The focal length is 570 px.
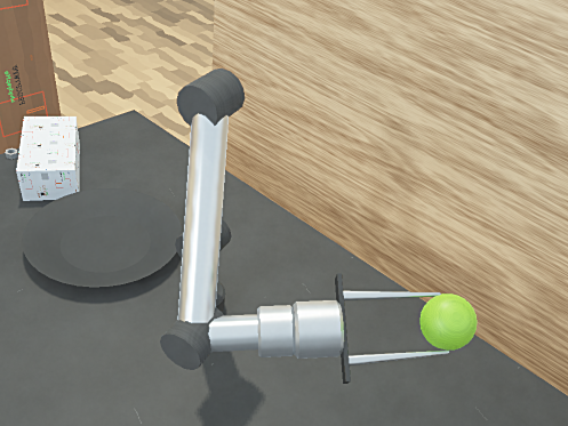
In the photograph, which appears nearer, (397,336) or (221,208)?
(221,208)

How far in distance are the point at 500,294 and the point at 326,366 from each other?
0.488 m

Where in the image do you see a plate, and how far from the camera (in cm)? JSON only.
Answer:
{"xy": [101, 238], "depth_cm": 96.1}

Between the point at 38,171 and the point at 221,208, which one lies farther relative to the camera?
the point at 38,171

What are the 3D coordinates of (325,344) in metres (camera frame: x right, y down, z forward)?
(0.046, 0.146, 0.619)

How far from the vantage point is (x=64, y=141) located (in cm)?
106.0

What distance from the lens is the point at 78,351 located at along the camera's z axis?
0.788m

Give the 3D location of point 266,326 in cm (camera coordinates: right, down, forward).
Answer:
(-1.8, 12.5, 61.9)

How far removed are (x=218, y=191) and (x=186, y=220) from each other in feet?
0.158

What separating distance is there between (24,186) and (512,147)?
840 millimetres

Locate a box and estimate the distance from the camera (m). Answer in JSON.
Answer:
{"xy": [48, 158], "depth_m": 1.015}

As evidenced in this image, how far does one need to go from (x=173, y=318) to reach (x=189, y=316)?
0.239m

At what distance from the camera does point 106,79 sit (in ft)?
8.934

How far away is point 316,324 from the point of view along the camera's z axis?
618mm

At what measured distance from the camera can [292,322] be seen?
0.622 metres

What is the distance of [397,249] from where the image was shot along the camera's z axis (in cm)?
125.7

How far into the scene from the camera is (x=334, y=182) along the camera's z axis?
4.284 ft

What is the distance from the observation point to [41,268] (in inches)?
34.13

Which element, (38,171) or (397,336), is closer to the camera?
(397,336)
